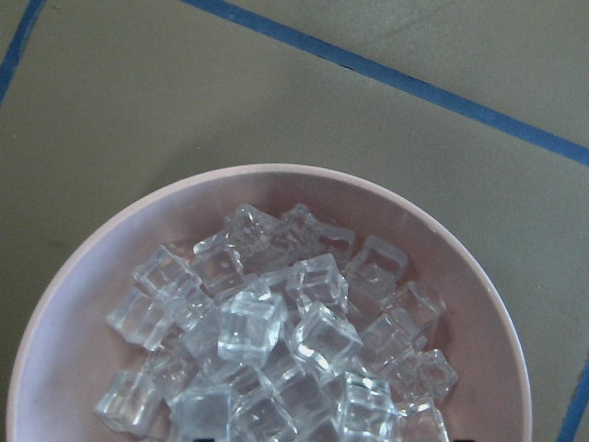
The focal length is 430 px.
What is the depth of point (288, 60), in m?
0.265
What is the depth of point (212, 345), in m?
0.195
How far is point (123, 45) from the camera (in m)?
0.263
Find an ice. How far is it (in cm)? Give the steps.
Pixel: (130, 404)
Edges: (107, 391), (154, 414)
Apparent size = √((154 - 107)² + (414 - 391)²) = 52 px
Real size ≈ 2.7 cm
Distance = focal length × real size / apparent size = 430 × 2.7 / 52 = 22.3 cm
